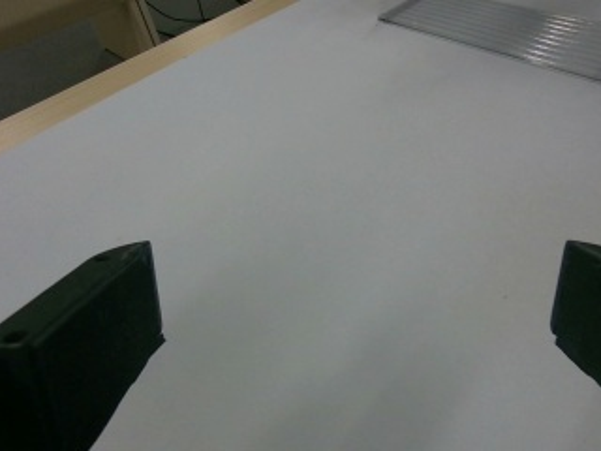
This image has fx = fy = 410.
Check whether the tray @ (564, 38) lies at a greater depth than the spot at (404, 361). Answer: yes
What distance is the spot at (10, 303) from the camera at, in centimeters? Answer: 23.0 cm
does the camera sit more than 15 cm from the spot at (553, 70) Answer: yes
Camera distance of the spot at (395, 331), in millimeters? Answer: 192 mm
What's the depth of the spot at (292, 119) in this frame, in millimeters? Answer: 316 mm
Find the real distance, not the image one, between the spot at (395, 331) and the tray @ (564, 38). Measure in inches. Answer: 13.1 in
